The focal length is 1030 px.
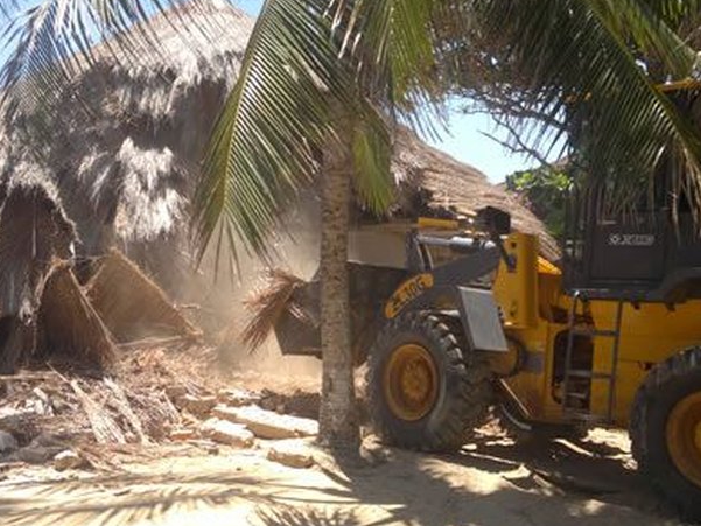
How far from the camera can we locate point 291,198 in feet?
25.6

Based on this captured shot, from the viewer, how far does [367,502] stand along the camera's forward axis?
8.08 metres

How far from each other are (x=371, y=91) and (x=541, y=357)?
3.08 meters

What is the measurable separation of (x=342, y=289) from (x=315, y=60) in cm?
253

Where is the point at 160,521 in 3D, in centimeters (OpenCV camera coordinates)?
(-130, 177, 706)

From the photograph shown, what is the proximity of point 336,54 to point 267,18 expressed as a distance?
0.58m

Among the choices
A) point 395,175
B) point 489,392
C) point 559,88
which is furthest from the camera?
point 395,175

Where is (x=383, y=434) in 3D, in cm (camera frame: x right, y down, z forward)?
(32, 169, 1018)

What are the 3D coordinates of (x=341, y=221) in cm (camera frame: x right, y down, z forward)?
(-8, -38, 943)

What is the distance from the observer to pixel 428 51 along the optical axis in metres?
6.77

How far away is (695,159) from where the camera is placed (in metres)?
7.25

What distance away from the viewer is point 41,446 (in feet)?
31.2

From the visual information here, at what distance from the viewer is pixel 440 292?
34.6ft

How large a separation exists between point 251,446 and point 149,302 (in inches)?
161

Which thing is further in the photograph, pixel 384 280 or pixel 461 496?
pixel 384 280

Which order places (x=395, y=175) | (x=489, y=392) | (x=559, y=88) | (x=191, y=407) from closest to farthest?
(x=559, y=88), (x=489, y=392), (x=191, y=407), (x=395, y=175)

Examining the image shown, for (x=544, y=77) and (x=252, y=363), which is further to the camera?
(x=252, y=363)

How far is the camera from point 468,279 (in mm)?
10322

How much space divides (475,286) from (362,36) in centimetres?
363

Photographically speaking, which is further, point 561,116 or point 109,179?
point 109,179

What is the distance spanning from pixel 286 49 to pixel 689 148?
2.98m

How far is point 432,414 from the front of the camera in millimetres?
9731

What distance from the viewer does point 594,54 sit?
25.3 ft
